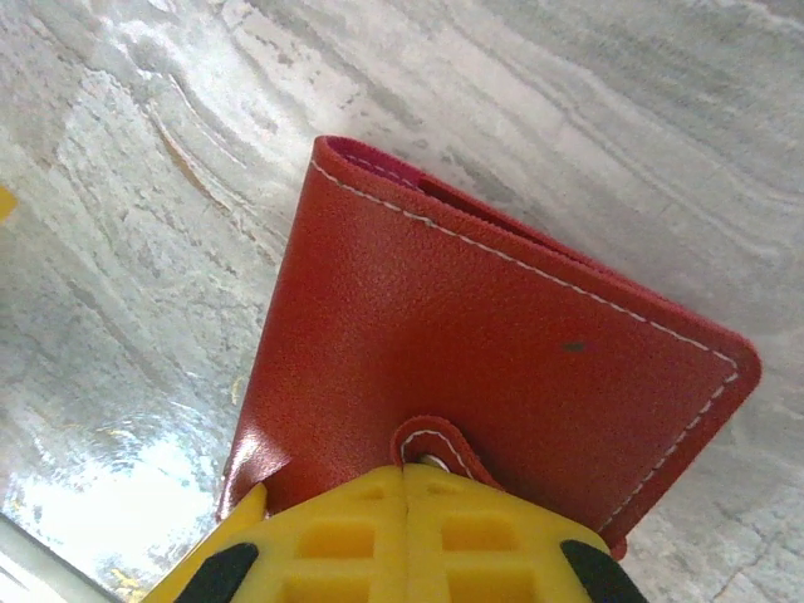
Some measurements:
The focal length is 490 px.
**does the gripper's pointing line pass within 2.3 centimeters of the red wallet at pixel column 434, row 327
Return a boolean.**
false

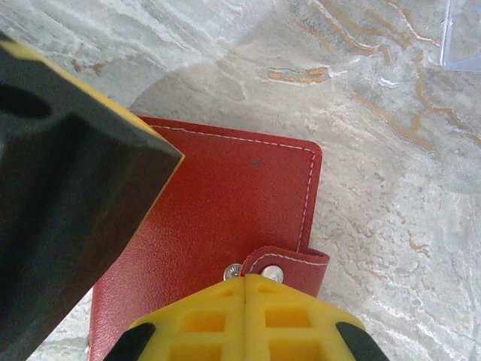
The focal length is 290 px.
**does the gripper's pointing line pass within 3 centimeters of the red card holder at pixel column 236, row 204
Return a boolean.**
true

